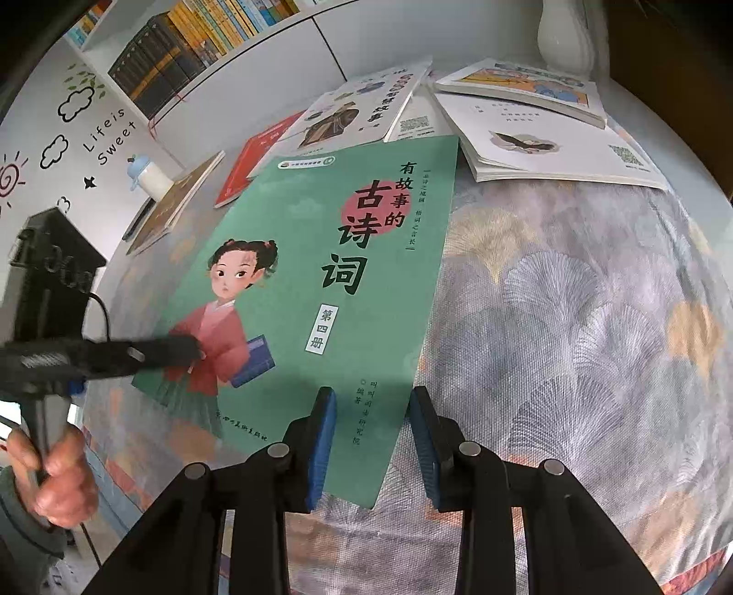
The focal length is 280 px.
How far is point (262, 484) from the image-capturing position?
60 mm

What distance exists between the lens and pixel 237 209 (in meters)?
0.18

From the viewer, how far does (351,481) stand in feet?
0.38

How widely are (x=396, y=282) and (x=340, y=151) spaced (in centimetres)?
14.2

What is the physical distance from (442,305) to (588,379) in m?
0.08

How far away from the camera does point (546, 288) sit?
0.12m

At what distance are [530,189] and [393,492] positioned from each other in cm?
19.0

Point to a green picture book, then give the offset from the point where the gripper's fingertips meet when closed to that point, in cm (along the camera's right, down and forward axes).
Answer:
[320,274], offset (-2.8, -6.3, 1.9)

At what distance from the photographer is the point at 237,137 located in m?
0.46

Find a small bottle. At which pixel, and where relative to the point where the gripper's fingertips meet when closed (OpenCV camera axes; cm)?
(151, 176), offset (-51.7, -38.3, 32.0)

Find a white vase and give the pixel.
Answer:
(566, 32)

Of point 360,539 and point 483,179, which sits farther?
point 483,179

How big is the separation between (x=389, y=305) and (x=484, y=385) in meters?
0.06

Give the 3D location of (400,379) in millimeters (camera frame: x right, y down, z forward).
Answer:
(14, 26, 127)

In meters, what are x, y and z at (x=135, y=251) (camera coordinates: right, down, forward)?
(-0.444, -0.136, 0.384)

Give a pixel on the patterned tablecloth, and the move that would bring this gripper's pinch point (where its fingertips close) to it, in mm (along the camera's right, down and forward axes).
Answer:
(572, 298), offset (98, -49, -15)

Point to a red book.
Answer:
[257,160]

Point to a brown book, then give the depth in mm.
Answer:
(179,206), 348 mm

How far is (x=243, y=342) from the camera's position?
139 mm

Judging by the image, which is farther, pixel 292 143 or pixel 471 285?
pixel 292 143

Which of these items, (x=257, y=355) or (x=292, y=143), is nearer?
(x=257, y=355)

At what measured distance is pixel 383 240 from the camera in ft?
0.51

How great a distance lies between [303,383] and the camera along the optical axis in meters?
0.13
